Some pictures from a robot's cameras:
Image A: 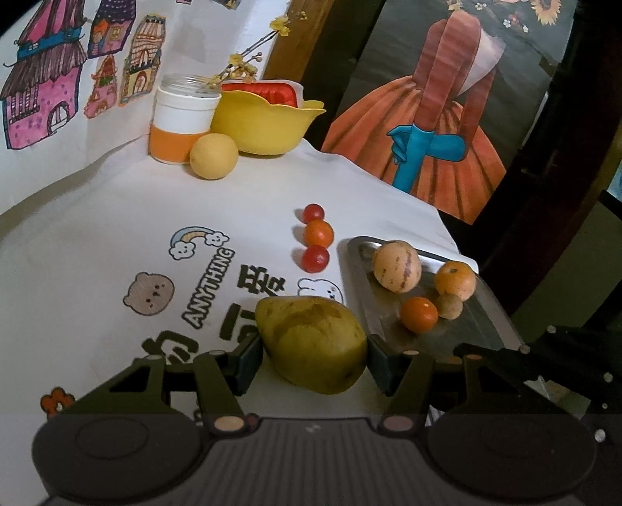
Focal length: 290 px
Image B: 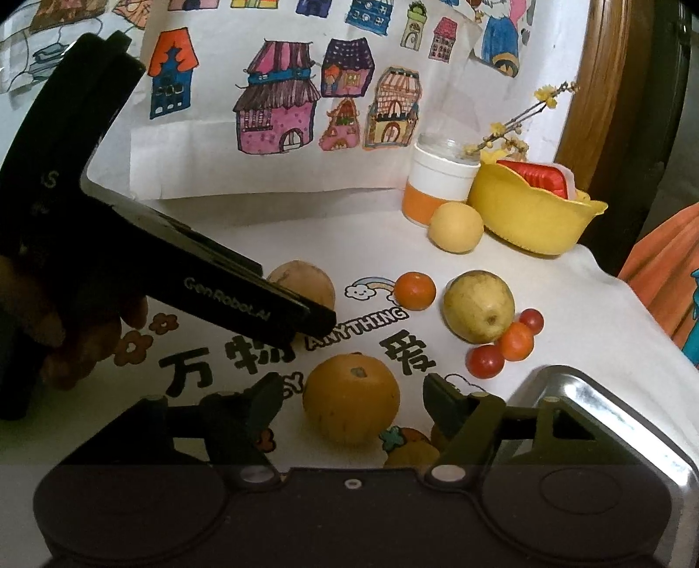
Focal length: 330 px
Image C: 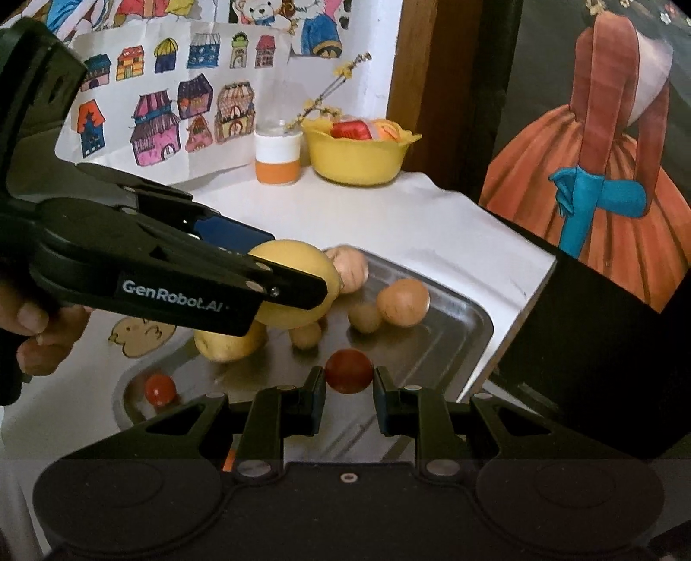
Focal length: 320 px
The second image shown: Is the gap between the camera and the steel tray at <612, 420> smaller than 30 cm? Yep
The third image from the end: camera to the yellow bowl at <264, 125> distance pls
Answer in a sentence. From the lens, the yellow bowl at <264, 125> is about 36 cm away.
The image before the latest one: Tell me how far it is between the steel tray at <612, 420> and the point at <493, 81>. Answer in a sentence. The segment joining the steel tray at <612, 420> and the point at <493, 81> has a length of 45 cm.
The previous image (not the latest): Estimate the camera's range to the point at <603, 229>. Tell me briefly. The point at <603, 229> is at a depth of 57 cm.
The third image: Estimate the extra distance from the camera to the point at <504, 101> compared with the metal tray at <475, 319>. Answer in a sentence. Depth-wise, the point at <504, 101> exceeds the metal tray at <475, 319> by 30 cm.
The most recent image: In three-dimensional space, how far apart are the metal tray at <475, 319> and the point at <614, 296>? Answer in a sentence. From the metal tray at <475, 319> to the point at <614, 296> it is 64 cm.
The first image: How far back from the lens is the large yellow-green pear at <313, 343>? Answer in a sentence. Along the camera's viewing axis, the large yellow-green pear at <313, 343> is 13 cm out.
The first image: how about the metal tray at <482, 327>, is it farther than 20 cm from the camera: Yep
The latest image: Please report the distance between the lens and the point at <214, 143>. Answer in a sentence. Seen from the camera, the point at <214, 143> lies at a depth of 45 cm.
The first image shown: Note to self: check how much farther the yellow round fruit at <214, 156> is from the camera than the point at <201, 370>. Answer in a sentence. Measured from the camera, the yellow round fruit at <214, 156> sits behind the point at <201, 370> by 20 cm.
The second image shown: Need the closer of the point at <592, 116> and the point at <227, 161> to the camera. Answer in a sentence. Of the point at <592, 116> and the point at <227, 161>, the one in front from the camera's view is the point at <227, 161>.
